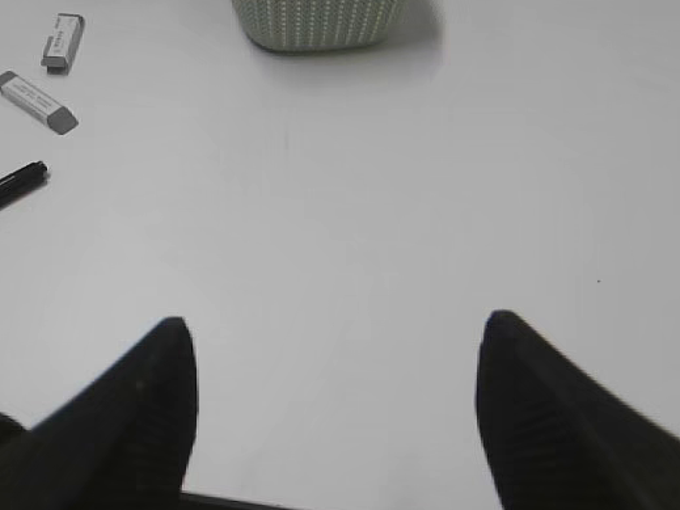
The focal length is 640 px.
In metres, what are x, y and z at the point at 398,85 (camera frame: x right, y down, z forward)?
(0.044, -0.127, 0.479)

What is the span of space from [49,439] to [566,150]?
0.436 metres

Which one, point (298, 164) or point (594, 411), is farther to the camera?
point (298, 164)

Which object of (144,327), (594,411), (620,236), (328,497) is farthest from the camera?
(620,236)

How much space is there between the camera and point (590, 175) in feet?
1.459

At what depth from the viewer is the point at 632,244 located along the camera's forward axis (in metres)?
0.416

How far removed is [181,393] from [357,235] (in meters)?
0.298

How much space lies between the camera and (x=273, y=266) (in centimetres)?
38.6

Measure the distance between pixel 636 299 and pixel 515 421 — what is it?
12.97 inches

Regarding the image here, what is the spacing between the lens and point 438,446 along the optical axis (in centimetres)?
33.7

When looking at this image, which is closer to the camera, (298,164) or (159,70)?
(298,164)

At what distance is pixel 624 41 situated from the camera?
52.5cm

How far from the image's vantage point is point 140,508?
9.2cm

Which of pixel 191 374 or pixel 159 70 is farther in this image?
pixel 159 70

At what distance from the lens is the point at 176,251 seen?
38.7 centimetres

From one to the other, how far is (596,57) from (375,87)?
7.37 inches

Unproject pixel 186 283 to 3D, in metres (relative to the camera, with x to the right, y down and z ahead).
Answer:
(-0.089, 0.017, 0.376)

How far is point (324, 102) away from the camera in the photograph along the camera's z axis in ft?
1.522

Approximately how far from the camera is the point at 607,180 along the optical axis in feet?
1.456

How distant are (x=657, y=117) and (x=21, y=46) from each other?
0.473 metres

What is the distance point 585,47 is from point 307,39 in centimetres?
22.8

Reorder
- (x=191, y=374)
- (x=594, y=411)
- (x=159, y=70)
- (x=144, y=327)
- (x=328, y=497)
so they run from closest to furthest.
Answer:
(x=594, y=411) → (x=191, y=374) → (x=328, y=497) → (x=144, y=327) → (x=159, y=70)

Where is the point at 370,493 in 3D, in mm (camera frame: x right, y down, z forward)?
(15, 117, 322)
